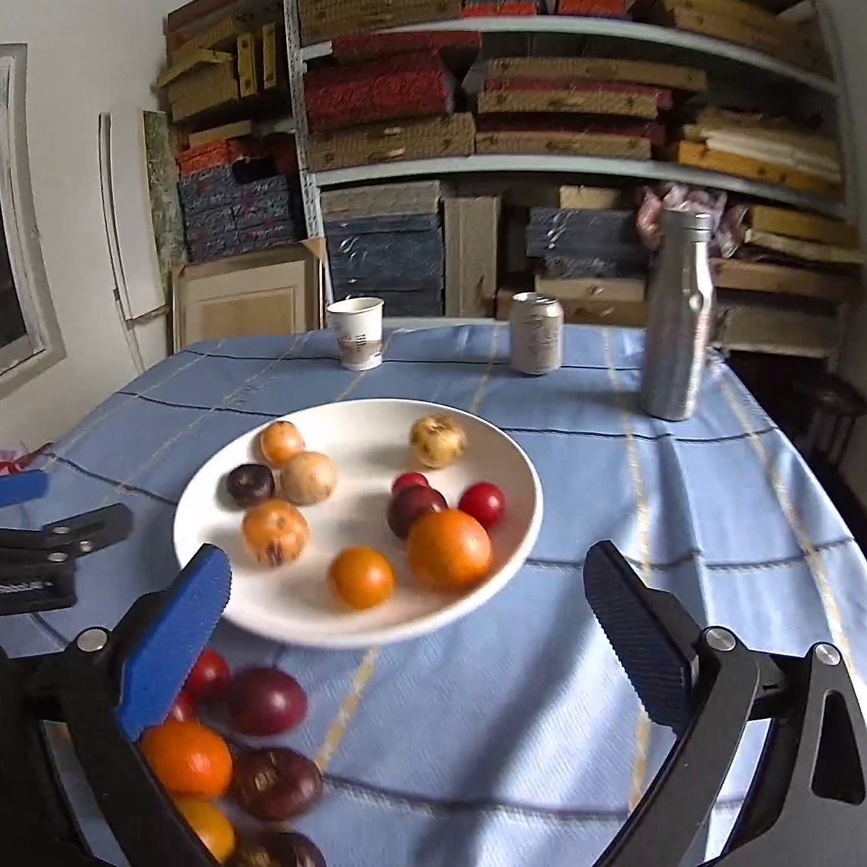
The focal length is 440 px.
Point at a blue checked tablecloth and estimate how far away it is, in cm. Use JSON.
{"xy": [562, 676], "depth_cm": 19.1}
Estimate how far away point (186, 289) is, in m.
1.465
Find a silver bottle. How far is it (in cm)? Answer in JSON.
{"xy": [678, 314], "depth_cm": 35.7}
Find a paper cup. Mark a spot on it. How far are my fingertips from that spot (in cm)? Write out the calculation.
Where the fingertips would meet: pixel (412, 544), depth ~ 12.9 cm
Paper cup: pixel (356, 333), depth ~ 55.0 cm
Ahead = object depth - fingertip depth = 55.0 - 12.9 = 42.1 cm
Right of the fingertips ~ -6.6 cm
Down from the fingertips ~ -14.9 cm
Distance = sqrt(ahead**2 + right**2 + down**2) = sqrt(42.1**2 + (-6.6)**2 + (-14.9)**2) = 45.1 cm
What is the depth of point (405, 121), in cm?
110.3
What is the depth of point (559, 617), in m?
0.228
